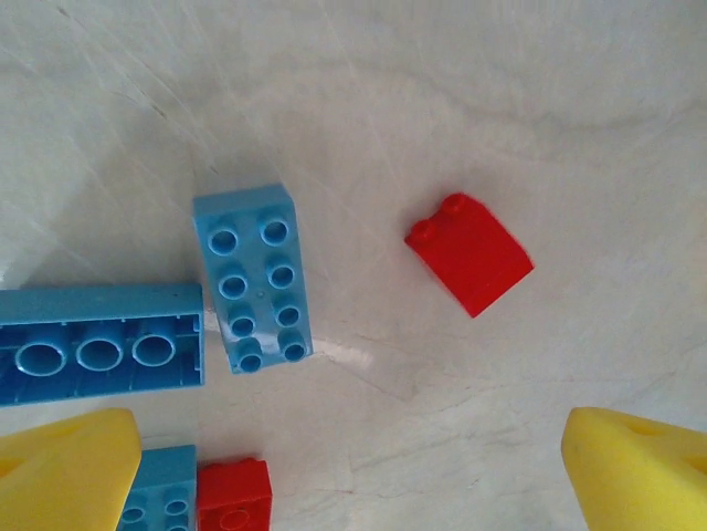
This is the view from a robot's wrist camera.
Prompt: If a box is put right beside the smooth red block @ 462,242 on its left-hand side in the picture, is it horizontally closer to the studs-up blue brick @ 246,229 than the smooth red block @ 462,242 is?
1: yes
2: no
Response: 1

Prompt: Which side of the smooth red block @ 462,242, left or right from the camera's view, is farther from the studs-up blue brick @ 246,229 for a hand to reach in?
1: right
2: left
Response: 1

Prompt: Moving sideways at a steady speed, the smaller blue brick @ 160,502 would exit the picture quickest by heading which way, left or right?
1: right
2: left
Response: 2

